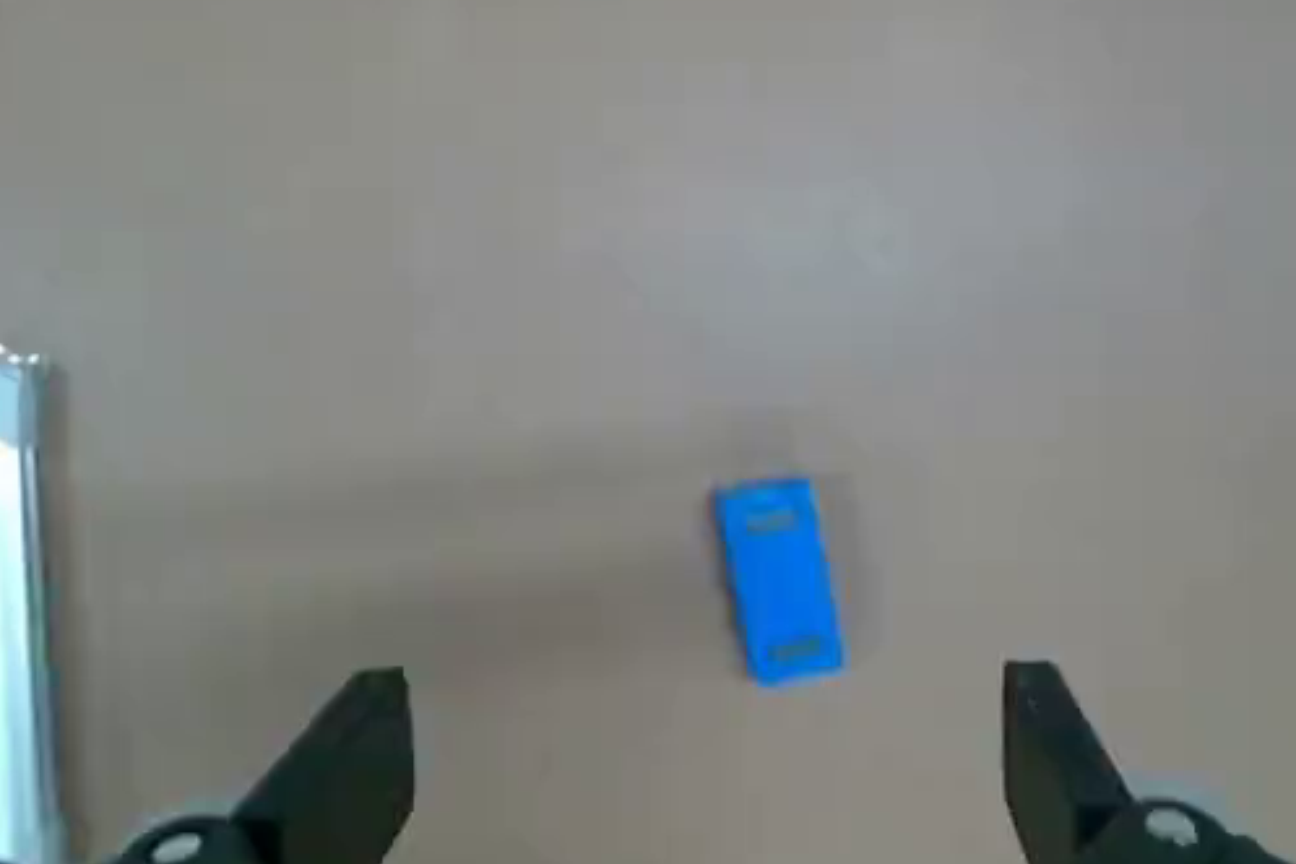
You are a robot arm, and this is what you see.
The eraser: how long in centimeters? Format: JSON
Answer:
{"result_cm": 11.4}
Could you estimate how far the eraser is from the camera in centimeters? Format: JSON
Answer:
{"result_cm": 55.6}
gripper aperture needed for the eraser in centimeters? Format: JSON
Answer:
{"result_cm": 5.9}
